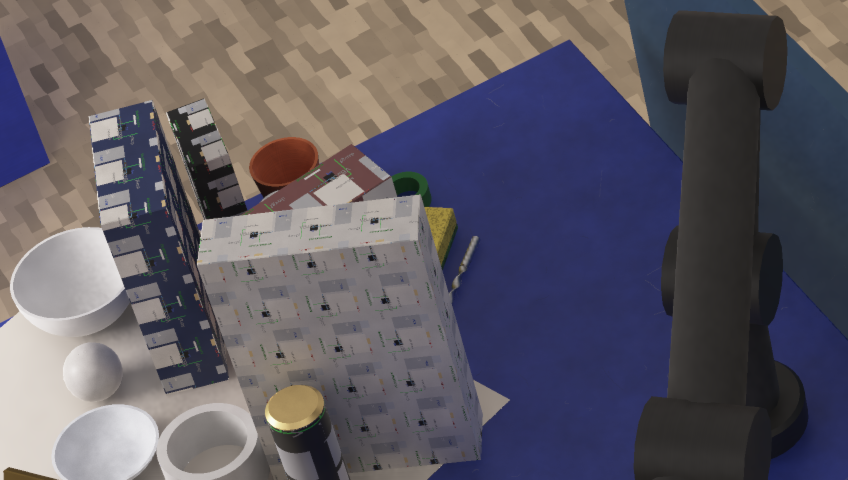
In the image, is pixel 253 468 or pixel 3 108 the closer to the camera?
pixel 253 468

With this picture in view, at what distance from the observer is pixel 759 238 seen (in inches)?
103.17

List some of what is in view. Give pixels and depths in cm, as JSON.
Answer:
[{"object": "bowl", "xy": [70, 284], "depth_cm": 308.0}]

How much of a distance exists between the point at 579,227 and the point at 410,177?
0.609ft

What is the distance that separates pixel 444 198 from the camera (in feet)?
10.079

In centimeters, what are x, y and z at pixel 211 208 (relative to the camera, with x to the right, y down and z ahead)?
(-20.3, -3.0, 296.2)

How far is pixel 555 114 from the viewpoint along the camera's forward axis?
10.258 feet

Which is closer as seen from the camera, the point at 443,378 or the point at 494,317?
the point at 443,378

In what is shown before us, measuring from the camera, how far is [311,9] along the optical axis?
4.734 meters

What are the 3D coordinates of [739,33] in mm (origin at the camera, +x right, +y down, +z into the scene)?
(261, -171, 2568)

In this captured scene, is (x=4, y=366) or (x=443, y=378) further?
(x=4, y=366)

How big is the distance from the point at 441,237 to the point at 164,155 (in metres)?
0.290

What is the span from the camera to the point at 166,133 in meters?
4.596

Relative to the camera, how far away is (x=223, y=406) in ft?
9.389

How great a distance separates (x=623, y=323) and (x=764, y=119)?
10.12 inches

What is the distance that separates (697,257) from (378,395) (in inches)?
16.92

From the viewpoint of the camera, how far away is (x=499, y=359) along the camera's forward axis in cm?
290.1

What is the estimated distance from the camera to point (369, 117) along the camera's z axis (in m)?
4.529
